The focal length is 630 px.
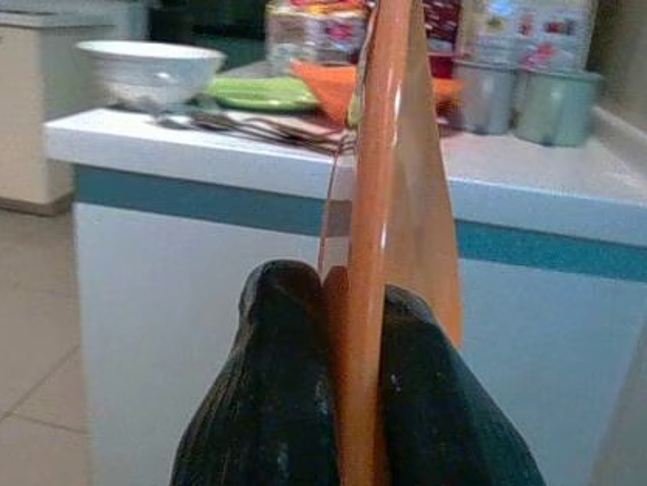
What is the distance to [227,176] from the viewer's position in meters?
0.57

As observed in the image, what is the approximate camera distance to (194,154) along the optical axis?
567mm

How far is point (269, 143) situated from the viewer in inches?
23.30

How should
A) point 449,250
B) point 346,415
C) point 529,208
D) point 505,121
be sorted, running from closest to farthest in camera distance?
point 346,415
point 449,250
point 529,208
point 505,121

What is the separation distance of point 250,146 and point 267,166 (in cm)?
3.3

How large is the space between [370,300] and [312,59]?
91.2cm

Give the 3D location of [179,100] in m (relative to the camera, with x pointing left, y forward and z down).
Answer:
(0.160, 0.690, -0.158)

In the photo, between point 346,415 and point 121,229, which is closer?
point 346,415

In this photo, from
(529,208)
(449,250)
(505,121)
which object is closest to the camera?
(449,250)

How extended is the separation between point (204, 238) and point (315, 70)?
252mm

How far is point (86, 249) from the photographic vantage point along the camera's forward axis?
2.116 feet

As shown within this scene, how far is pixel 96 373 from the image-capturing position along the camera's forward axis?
0.70m

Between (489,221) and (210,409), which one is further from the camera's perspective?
(489,221)

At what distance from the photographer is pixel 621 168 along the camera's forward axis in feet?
2.10

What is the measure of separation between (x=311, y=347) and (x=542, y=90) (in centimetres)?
71.8

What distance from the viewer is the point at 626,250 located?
0.54m

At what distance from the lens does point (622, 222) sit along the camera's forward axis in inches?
20.62

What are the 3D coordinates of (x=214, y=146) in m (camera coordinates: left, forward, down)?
(0.099, 0.567, -0.087)

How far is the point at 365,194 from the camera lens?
0.231ft

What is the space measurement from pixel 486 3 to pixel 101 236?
544 mm

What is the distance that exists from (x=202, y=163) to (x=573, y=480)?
0.47m

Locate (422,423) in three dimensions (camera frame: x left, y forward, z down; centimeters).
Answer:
(-0.9, 6.1, 1.7)
